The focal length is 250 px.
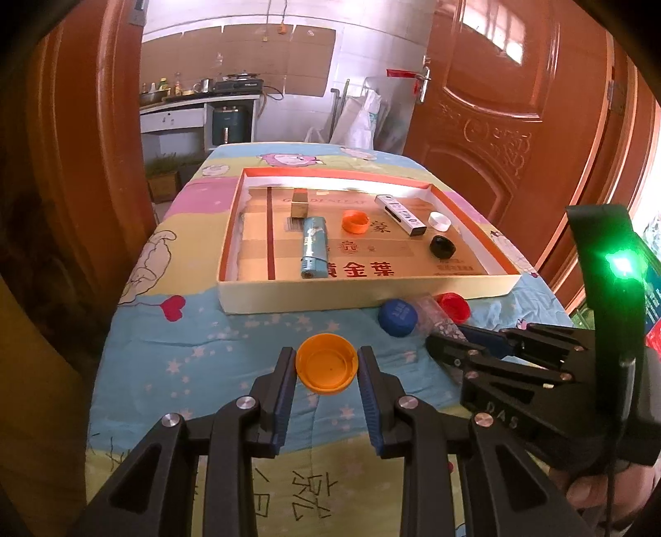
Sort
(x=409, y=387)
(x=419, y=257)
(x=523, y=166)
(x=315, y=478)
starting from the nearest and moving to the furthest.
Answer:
1. (x=315, y=478)
2. (x=409, y=387)
3. (x=419, y=257)
4. (x=523, y=166)

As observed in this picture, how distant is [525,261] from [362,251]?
0.302m

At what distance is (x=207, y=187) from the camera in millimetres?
320

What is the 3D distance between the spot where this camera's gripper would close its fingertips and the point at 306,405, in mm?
38

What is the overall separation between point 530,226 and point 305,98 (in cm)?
188.5

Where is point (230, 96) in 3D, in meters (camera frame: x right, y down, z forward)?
(-0.587, -1.150, 1.113)

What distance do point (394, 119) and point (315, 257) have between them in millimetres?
1683

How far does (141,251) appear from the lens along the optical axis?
0.211 meters

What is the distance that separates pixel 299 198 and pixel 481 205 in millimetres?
689

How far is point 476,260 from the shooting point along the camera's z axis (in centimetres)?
28.0

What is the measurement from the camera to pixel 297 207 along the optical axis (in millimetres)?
257

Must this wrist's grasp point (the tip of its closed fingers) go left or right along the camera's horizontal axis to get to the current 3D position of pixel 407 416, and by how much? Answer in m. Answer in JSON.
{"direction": "right", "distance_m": 0.026}

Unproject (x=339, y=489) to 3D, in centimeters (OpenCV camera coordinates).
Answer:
(0.6, 10.8, 10.5)

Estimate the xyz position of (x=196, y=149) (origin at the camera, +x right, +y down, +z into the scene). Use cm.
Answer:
(-98.9, -103.9, 150.2)

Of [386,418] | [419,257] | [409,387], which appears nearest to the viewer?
[386,418]

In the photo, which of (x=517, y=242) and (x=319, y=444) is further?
(x=517, y=242)

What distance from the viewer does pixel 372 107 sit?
3.930 feet

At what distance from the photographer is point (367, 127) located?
1263 millimetres

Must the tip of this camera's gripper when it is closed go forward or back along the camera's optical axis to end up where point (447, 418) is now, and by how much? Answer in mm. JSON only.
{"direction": "back", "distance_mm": 59}

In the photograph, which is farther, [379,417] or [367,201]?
[367,201]

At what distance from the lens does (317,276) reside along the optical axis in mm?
208

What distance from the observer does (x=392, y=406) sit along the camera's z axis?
0.256ft

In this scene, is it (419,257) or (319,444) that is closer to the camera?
(319,444)

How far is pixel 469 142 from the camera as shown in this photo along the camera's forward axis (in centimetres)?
66.3

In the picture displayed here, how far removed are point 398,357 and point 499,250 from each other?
0.200 meters

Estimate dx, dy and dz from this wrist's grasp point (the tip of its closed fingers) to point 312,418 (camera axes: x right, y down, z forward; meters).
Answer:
(-0.009, 0.041, 0.004)

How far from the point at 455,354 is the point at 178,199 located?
1.185 ft
